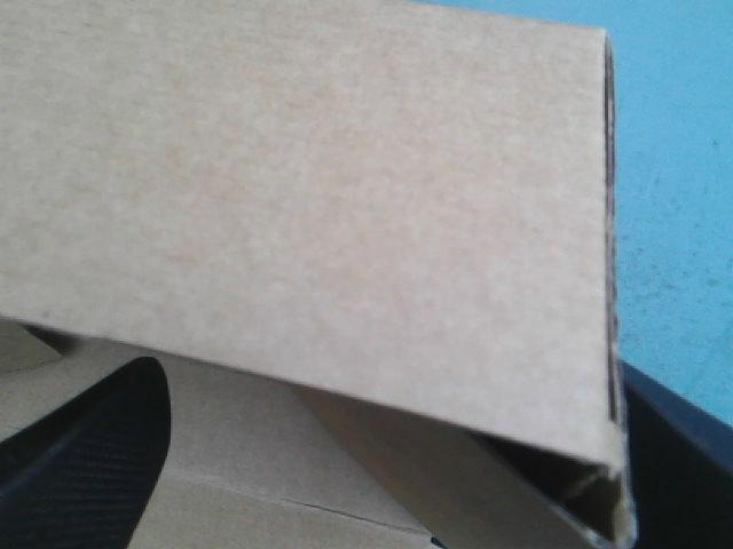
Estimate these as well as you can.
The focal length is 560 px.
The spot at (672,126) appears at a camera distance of 0.288 m.
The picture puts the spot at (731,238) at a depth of 0.280 m.
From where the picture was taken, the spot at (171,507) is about 0.287 m away.
